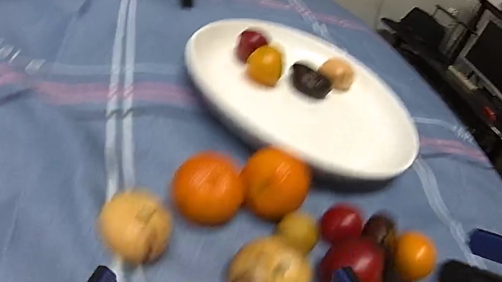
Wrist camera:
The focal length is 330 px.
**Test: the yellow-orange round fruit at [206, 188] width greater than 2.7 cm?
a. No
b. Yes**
b.

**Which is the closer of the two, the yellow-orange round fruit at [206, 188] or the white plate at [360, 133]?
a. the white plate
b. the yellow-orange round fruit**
b.

